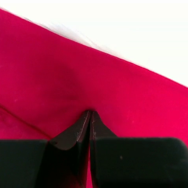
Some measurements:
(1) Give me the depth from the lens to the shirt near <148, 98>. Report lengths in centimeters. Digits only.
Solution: 16.2
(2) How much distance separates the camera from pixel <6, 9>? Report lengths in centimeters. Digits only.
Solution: 11.5
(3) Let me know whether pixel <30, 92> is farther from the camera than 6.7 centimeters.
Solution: Yes
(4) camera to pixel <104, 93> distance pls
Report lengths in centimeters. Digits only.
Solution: 15.1
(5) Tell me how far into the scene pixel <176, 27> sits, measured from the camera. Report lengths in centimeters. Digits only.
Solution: 14.9
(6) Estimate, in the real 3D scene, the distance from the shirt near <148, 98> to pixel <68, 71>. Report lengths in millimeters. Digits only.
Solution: 88
